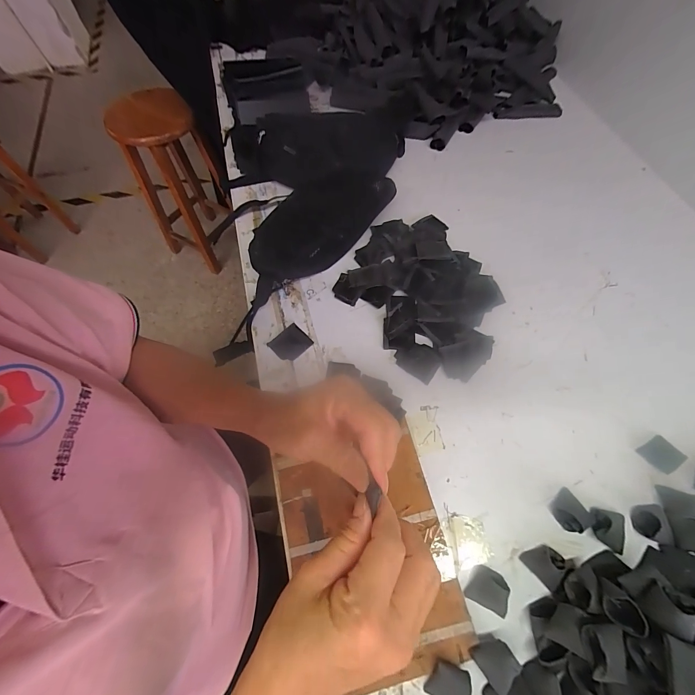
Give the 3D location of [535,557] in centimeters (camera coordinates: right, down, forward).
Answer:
(21.8, 24.4, 37.9)

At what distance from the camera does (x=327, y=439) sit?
21.4 cm

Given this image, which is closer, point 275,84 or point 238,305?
point 275,84

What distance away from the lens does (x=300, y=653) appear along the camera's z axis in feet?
0.528

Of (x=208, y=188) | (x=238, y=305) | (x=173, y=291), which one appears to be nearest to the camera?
(x=238, y=305)

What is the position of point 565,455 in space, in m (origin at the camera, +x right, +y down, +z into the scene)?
(0.290, 0.144, 0.434)

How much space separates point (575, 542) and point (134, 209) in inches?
90.46

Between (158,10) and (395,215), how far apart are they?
0.900 meters

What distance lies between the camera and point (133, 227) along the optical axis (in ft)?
5.880

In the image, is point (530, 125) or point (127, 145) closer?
point (530, 125)

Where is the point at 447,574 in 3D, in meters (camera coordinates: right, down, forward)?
(0.112, 0.255, 0.366)

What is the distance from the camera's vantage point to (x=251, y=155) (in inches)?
27.35

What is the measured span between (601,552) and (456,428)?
208mm

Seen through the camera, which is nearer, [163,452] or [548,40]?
[163,452]

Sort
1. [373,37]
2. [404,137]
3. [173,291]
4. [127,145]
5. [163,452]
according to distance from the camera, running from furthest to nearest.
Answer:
[173,291]
[127,145]
[373,37]
[404,137]
[163,452]

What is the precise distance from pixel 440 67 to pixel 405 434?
0.805m

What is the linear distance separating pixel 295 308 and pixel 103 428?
0.340m

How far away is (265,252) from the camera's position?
1.779 feet

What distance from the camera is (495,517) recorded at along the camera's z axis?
0.400m

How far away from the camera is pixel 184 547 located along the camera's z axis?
0.917 feet

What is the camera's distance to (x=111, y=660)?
205 millimetres

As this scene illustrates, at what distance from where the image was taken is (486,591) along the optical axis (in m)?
0.364

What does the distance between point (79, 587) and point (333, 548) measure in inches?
6.07
